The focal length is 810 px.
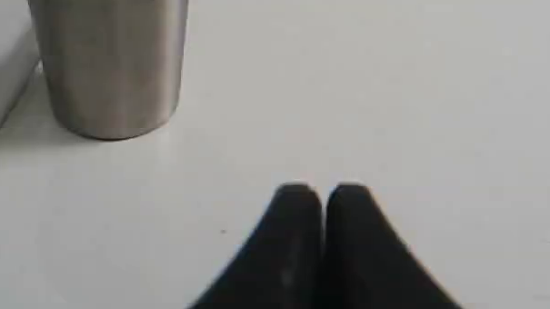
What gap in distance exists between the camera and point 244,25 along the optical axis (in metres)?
0.483

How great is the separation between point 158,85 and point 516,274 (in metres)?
0.181

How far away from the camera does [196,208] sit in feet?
1.189

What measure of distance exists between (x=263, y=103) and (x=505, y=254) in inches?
5.72

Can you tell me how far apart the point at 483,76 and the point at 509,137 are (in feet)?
0.180

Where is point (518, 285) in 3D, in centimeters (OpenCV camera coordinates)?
(10.2, 5.5, 34.3)

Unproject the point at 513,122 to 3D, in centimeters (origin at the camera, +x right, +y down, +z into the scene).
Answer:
(12.8, -1.7, 43.1)

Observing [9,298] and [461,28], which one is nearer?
[9,298]

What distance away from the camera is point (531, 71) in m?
0.471

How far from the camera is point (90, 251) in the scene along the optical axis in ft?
1.109

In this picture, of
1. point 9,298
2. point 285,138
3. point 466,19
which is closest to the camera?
point 9,298

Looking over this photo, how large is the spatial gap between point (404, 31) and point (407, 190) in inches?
5.74

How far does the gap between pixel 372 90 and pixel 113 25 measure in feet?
0.516

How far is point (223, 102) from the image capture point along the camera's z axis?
1.387 feet

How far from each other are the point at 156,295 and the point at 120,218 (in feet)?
0.148

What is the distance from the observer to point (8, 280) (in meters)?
0.324

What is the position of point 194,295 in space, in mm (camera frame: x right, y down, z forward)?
(-31, 54, 325)

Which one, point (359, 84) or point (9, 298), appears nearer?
point (9, 298)

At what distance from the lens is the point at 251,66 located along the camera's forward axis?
45.0cm

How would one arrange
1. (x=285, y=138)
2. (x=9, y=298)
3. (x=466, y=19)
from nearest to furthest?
(x=9, y=298)
(x=285, y=138)
(x=466, y=19)

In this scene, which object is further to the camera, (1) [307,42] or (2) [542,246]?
(1) [307,42]

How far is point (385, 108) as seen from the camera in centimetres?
43.1

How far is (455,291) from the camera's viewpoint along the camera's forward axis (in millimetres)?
337
